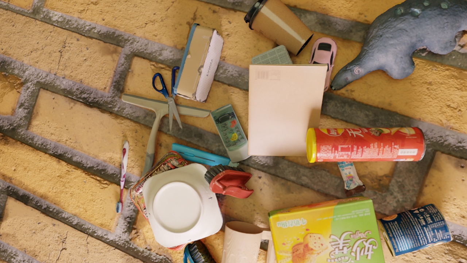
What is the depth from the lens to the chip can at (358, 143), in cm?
67.2
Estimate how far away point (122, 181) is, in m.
0.851
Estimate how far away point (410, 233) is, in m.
0.619
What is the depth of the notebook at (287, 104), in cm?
69.2
